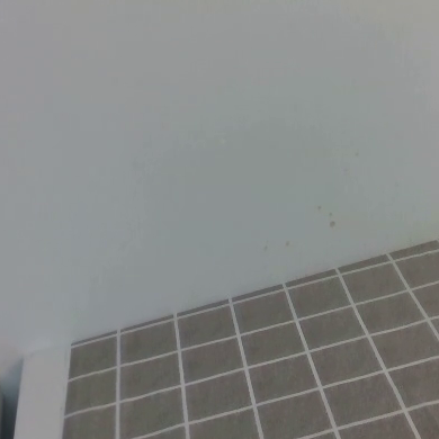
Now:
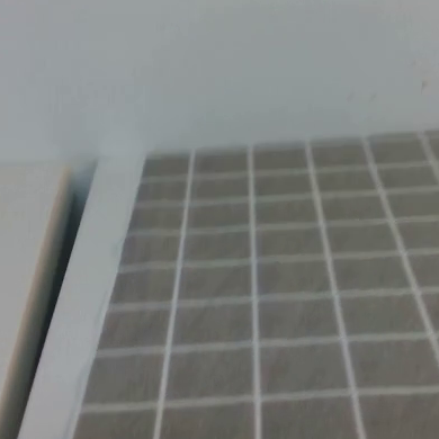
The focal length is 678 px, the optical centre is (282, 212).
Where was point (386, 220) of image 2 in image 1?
[316, 383]
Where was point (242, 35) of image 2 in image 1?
[147, 218]
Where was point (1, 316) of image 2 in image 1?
out of view
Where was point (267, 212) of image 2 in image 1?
[199, 394]
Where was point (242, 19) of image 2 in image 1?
[144, 205]
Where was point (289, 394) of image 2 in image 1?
out of view
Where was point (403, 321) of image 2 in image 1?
out of view
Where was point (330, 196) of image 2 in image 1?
[259, 362]
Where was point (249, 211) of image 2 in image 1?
[181, 396]
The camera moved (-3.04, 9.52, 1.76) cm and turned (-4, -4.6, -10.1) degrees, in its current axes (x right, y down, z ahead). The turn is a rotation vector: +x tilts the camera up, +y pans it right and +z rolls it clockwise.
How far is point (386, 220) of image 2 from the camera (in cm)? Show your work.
Match in image 1: (316, 383)
Lens distortion: small
With the camera's turn undone = (316, 383) rotated by (4, 4.6, 10.1) degrees = (344, 342)
Shift in y = 342 - 220 = 122 px
Pixels from centre = 342 - 212 = 130 px
Depth = (focal length * move down - pixels from centre * move ahead) / shift = (678 * 9.52 - 130 * 1.76) / 122 = (6454.56 - 228.8) / 122 = 6225.76 / 122 = 51.0 cm
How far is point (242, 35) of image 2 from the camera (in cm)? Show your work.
Match in image 1: (147, 218)
Lens distortion: small
With the camera's turn undone = (147, 218) rotated by (4, 4.6, 10.1) degrees = (207, 152)
Shift in y = 152 - 35 = 117 px
Pixels from centre = 152 - 212 = -60 px
Depth = (focal length * move down - pixels from centre * move ahead) / shift = (678 * 9.52 - (-60) * 1.76) / 117 = (6454.56 - (-105.6)) / 117 = 6560.16 / 117 = 56.1 cm
